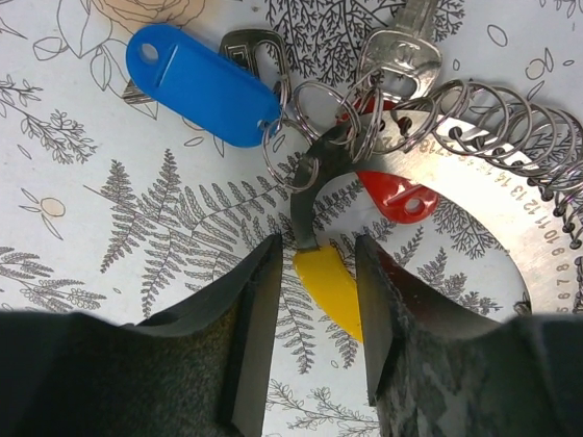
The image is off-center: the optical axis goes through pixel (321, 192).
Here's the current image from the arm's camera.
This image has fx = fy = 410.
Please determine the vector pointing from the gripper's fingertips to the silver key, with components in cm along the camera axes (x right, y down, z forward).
(2.6, -6.5, -3.1)

